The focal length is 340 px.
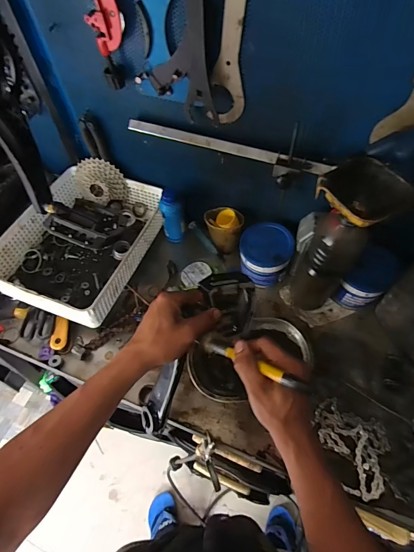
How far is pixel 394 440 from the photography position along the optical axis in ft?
1.805

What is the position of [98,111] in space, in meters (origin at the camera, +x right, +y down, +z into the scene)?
(-0.207, -0.315, 0.649)

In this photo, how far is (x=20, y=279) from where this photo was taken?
704 millimetres

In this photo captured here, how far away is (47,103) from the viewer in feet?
2.203

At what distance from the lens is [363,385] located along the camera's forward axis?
0.605 m

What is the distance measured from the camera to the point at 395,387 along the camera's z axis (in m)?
0.603

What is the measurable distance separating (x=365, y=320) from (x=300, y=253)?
19.4 cm

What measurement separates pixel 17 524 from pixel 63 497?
1.091 metres

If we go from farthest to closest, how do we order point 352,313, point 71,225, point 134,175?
point 134,175 > point 352,313 > point 71,225

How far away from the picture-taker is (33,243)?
733 millimetres

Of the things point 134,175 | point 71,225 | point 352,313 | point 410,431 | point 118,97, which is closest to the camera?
point 71,225

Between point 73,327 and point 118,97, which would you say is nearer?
point 118,97

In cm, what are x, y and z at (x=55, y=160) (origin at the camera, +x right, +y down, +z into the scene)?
(-35.9, -27.3, 80.6)

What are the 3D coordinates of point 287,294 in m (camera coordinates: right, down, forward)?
(0.167, 0.038, 0.705)

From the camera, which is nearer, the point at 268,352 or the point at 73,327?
the point at 268,352

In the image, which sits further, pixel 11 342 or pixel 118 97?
pixel 11 342

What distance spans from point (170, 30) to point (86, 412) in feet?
1.662

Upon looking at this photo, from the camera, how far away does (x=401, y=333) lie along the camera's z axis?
1.989 ft

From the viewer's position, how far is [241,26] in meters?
0.439

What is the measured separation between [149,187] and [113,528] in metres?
1.201

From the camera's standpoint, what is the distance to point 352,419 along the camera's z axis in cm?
56.6

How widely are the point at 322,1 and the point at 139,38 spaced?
25.7cm

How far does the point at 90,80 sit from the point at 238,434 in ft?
2.212
